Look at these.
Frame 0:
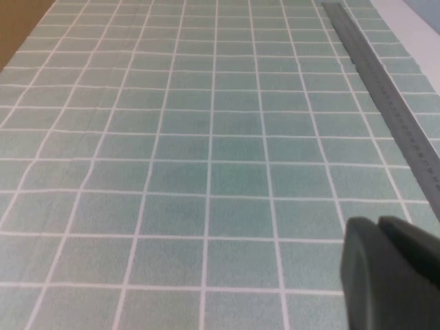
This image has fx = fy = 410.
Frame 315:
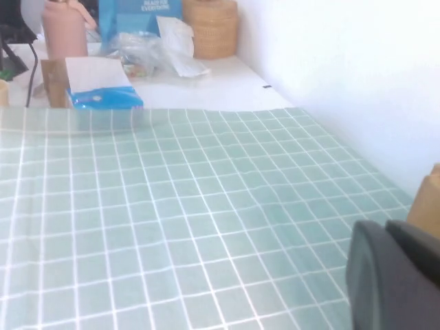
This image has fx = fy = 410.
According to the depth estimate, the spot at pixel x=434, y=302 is 0.064 m from the camera.
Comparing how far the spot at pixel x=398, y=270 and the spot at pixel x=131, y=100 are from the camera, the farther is the spot at pixel x=131, y=100.
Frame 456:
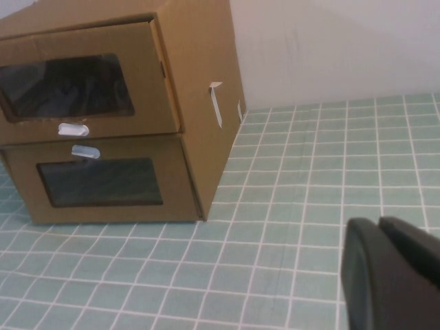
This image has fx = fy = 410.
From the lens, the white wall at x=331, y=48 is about 0.740 m away.
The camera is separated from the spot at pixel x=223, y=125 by 0.675 m.
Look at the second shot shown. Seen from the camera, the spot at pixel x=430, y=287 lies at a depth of 0.070 m.
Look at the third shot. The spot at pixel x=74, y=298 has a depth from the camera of 0.514 m.
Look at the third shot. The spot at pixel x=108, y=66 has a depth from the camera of 0.474 m.
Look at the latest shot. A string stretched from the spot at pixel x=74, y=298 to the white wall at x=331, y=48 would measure 0.577 m.
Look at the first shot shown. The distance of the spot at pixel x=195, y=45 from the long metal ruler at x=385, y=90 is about 0.225 m.
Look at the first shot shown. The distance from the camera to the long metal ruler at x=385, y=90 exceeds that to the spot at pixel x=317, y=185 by 0.107 m.
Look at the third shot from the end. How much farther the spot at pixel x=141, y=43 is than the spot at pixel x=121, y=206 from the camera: 0.208 m.
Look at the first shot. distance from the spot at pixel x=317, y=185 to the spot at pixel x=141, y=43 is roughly 0.303 m
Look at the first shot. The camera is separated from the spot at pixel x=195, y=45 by 0.509 m.
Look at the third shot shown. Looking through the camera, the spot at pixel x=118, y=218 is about 0.618 m away.
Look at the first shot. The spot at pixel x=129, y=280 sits 0.257 m from the camera.
